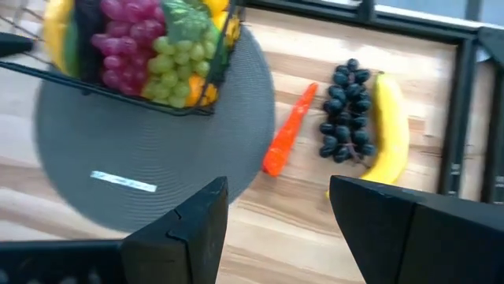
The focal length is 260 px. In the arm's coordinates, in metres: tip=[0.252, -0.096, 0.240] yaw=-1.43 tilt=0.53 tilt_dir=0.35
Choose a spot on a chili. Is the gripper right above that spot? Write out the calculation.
Chili: pixel (287, 129)
Going straight down, the gripper lands at: (287, 184)
Gap right in the image ≈ 0.001 m
Gap up in the image ≈ 0.074 m
Image right, in the arm's axes = (cos(yaw), sin(yaw)) = (cos(-1.43), sin(-1.43)) = (0.140, -0.990)
Image up, in the arm's axes = (-sin(yaw), cos(yaw)) = (0.990, 0.140)
Move = gap right * image right + gap up * image up = 0.001 * (0.140, -0.990) + 0.074 * (0.990, 0.140) = (0.073, 0.009) m
New position = tip + move = (0.252, -0.096) + (0.073, 0.009) = (0.325, -0.087) m
Length of the move = sqrt(0.073^2 + 0.009^2) = 0.074 m
Lined up (within 0.02 m)? 0.074 >= 0.02, so no
